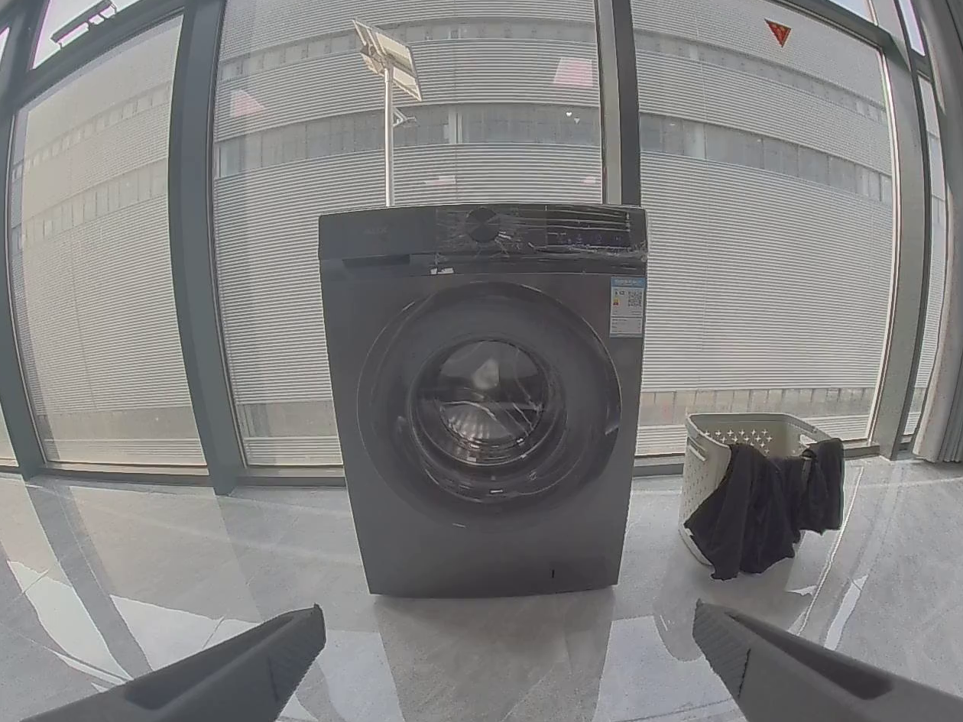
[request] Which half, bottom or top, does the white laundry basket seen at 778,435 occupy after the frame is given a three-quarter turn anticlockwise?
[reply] bottom
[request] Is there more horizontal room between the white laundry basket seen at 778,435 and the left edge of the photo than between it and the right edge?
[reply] yes
